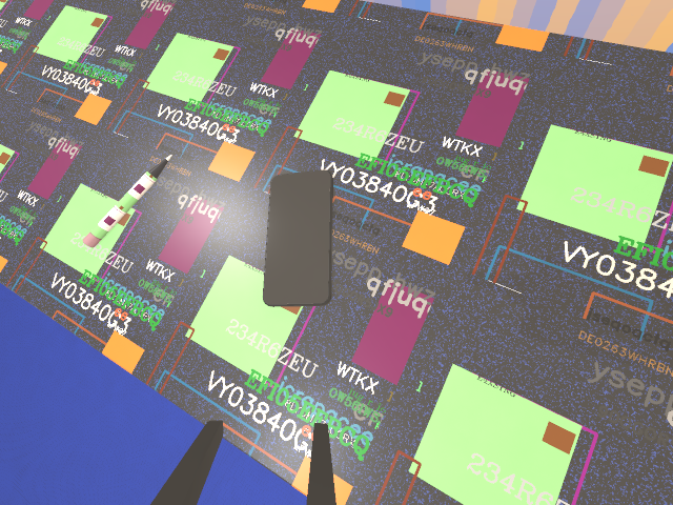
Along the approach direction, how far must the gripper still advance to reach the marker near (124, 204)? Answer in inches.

~12.9 inches

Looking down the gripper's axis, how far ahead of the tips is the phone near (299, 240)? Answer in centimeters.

~25.8 centimeters

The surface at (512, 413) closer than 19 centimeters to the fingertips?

No

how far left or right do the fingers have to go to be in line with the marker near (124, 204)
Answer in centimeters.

Left 23.6 centimeters

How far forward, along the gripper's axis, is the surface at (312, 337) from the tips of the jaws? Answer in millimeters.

~211 millimeters

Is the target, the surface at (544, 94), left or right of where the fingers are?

Right

